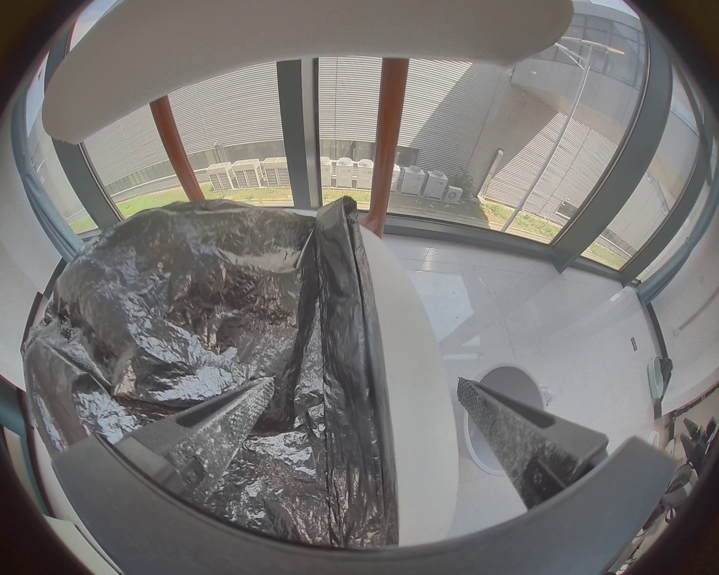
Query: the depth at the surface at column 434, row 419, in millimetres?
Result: Close to 121 millimetres.
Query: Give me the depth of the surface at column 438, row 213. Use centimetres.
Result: Depth: 84.1 centimetres.
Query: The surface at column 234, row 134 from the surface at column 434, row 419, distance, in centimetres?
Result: 91.5 centimetres or so.
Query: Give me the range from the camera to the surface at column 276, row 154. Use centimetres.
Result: Close to 59.5 centimetres.
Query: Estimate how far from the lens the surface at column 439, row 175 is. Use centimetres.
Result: It's roughly 69.3 centimetres from the lens.
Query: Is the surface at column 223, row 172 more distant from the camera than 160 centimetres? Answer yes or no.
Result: No.
